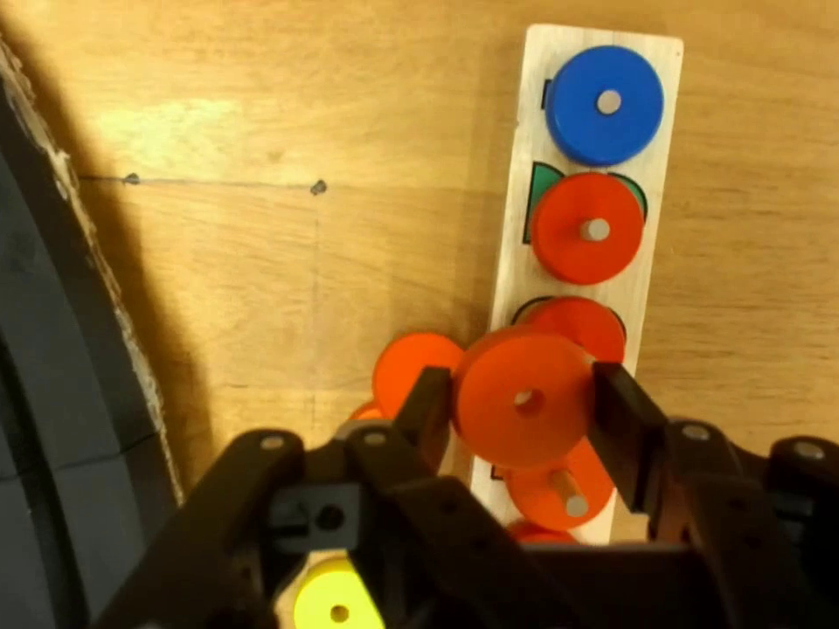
Which is safer from a crop that removes the top part of the photo, the blue disc at x=600, y=139 or the orange disc at x=523, y=416?
The orange disc

Which direction, right or left, must x grow across the image so that the yellow disc at x=339, y=602 gets a smaller x than the orange disc at x=523, y=416?
Right

If objects were handed over in order from the top of the image to the bottom, which of the yellow disc at x=339, y=602 or the orange disc at x=523, y=416 would be handed over first?
The orange disc

Were this image turned on its side counterclockwise, would the yellow disc at x=339, y=602 be shown below or above the blue disc at x=600, y=139?
Below

